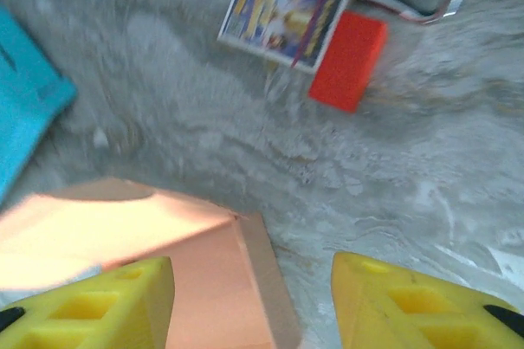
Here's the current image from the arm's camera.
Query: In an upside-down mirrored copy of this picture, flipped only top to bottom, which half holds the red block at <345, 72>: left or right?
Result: Right.
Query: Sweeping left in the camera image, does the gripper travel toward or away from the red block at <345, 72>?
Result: Away from.
